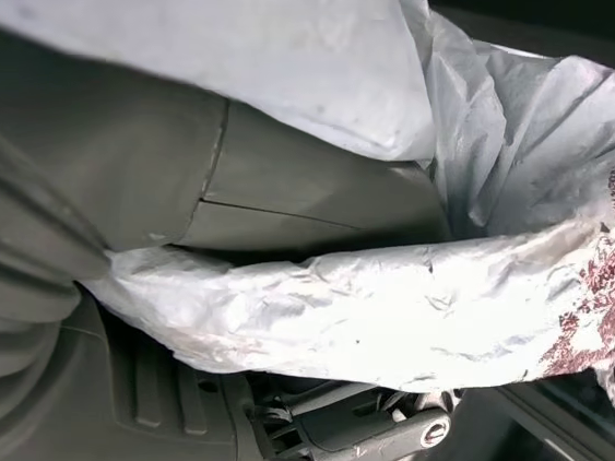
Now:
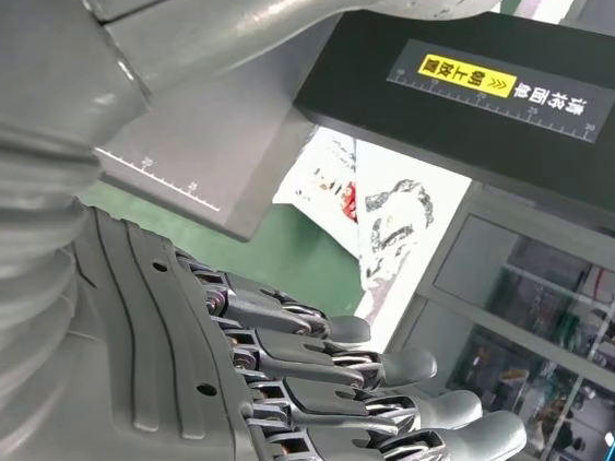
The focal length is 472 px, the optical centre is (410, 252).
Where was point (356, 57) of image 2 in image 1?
out of view
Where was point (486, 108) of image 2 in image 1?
out of view
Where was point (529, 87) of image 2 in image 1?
out of view
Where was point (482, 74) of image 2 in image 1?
out of view
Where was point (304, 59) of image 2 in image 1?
out of view
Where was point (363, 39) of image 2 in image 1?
out of view
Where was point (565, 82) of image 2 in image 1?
out of view
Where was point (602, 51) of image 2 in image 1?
out of view
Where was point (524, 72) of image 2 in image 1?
out of view
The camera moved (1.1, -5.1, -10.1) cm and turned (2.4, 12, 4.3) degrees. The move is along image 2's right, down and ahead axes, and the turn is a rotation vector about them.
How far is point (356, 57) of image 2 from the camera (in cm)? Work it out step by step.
Match in image 1: out of view, so can't triangulate
Estimated depth ≈ 49.8 cm
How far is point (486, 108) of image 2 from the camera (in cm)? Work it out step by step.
Match in image 1: out of view, so can't triangulate
Estimated depth ≈ 43.2 cm
